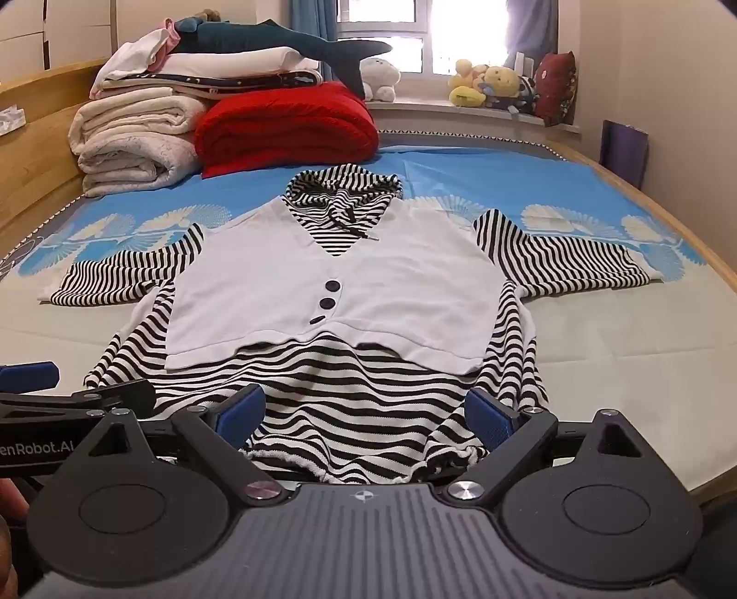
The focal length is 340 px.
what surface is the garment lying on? It's lying on a bed with a blue and cream patterned cover.
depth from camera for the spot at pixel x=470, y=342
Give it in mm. Its depth is about 389 millimeters.
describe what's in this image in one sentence A black-and-white striped garment with a white top panel is spread out on a bed in front of a black robot gripper, with folded bedding and plush toys near the window behind it.
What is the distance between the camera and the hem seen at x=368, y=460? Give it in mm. The hem seen at x=368, y=460 sits about 275 millimeters away.
